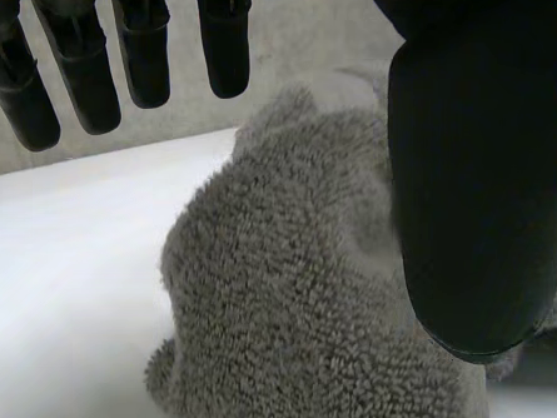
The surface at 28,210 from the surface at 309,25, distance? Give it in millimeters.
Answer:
623 mm
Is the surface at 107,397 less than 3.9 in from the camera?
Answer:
no
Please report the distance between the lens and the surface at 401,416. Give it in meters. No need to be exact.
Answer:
0.16 m
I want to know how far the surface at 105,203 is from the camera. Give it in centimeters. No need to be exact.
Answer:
49 cm
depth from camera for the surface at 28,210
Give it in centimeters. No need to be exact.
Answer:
49 cm
